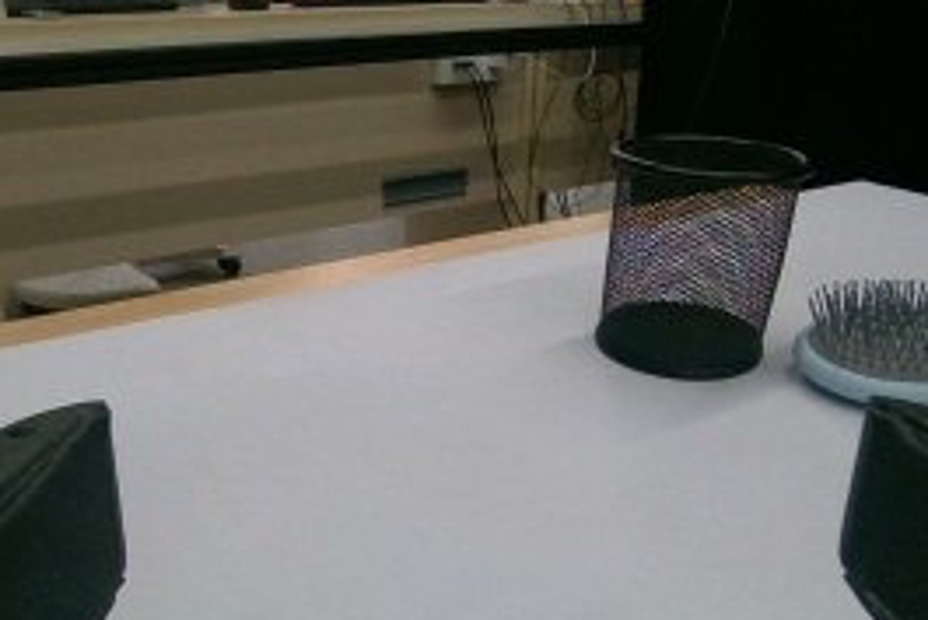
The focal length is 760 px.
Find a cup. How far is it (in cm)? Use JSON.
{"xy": [705, 187], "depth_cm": 31.9}
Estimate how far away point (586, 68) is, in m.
1.70
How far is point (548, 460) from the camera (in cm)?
30.4
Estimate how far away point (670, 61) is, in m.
1.46
